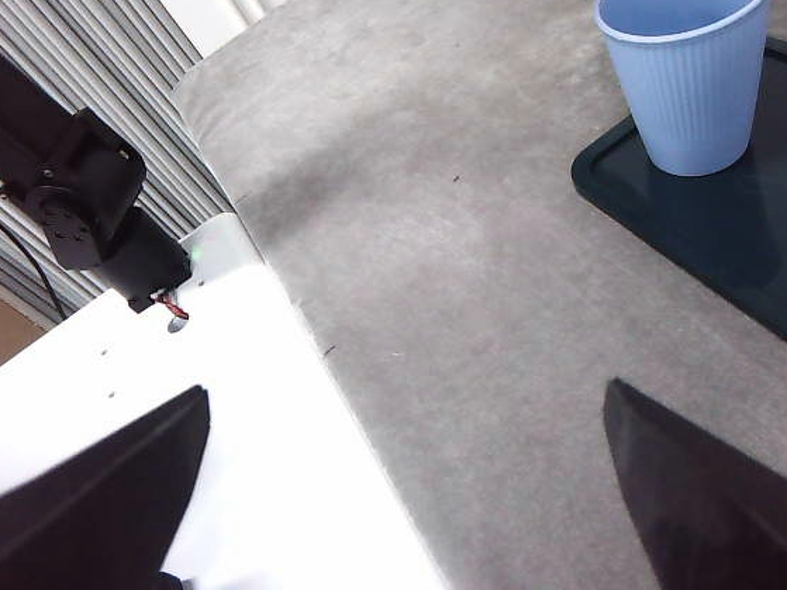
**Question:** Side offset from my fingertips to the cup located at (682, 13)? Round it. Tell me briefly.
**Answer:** Approximately 6 inches right.

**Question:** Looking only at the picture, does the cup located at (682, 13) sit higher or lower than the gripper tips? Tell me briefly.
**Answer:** In the picture, the cup located at (682, 13) appears higher than the gripper tips.

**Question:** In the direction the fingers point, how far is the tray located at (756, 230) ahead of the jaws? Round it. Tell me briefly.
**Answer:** Something like 8 inches.

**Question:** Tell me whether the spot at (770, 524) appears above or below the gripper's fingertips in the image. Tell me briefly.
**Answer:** In the image, the spot at (770, 524) is below the gripper's fingertips.

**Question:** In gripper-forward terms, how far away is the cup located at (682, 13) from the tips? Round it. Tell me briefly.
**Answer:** About 11 inches.

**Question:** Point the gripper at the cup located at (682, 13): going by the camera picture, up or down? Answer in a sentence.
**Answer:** The gripper should go up.

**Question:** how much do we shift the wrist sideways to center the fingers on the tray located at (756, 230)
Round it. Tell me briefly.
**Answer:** Close to 7 inches right.

